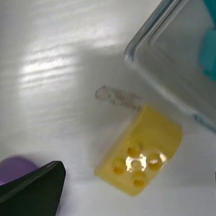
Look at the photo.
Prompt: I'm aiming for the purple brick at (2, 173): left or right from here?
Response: left

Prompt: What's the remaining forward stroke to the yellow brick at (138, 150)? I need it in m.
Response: 0.013

